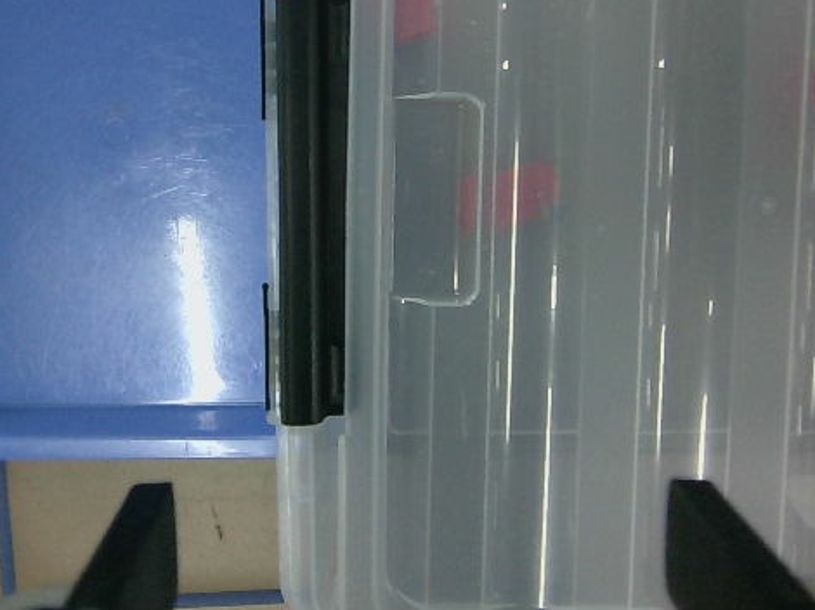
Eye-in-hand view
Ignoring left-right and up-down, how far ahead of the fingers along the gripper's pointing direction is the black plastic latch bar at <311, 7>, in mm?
166mm forward.
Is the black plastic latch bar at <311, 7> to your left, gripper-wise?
Yes
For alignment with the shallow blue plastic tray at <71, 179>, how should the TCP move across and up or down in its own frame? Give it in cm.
Move 19.1cm left and 3.6cm up.
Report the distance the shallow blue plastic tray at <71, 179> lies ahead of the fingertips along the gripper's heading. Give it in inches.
13.2in forward.
